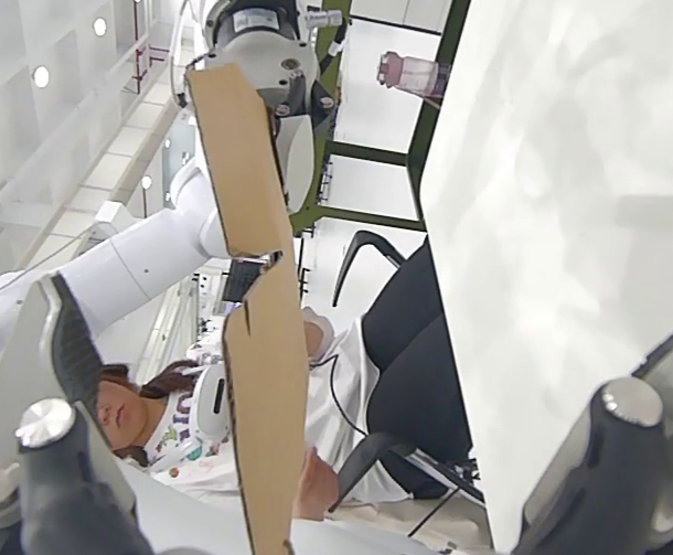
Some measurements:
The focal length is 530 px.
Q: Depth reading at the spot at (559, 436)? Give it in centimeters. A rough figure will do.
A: 35 cm
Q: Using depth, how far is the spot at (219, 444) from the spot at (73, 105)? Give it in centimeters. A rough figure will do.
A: 666 cm
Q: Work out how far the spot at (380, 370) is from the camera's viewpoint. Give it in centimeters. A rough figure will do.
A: 103 cm
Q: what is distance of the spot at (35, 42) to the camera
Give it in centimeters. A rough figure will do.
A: 553 cm
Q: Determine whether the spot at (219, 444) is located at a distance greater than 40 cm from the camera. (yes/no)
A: Yes
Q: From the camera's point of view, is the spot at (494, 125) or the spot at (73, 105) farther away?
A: The spot at (73, 105)
